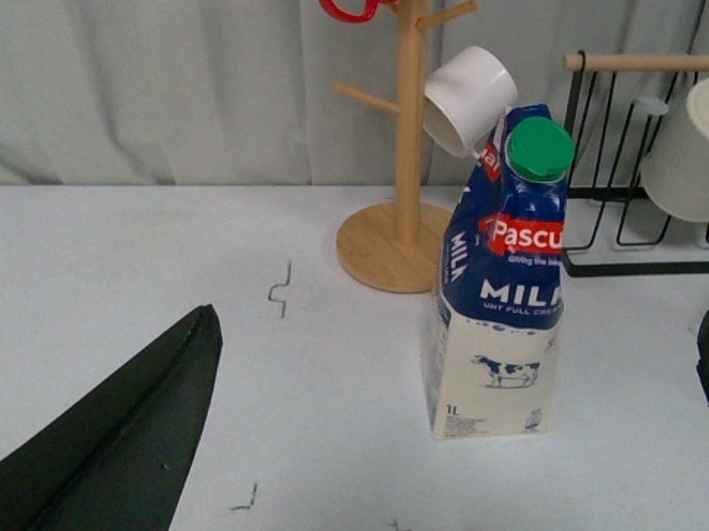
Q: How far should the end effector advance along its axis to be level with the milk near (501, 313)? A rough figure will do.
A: Around 15 cm
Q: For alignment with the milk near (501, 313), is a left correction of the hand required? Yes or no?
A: No
